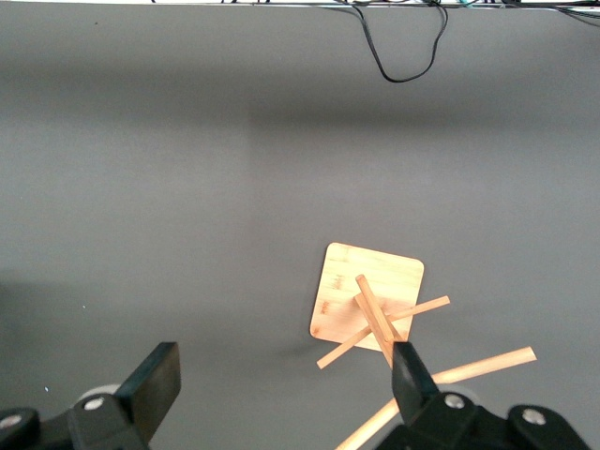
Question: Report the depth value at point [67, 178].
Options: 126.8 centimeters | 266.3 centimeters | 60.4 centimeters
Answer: 60.4 centimeters

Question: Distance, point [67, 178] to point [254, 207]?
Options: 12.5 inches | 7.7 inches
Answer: 12.5 inches

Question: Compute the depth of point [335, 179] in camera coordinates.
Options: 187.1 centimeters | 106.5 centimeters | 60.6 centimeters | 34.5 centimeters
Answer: 60.6 centimeters

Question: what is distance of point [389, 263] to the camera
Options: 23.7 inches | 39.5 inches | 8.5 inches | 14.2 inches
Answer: 23.7 inches

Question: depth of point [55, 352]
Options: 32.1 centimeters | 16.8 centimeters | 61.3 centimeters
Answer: 61.3 centimeters

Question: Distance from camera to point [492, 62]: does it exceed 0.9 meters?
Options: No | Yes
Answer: No

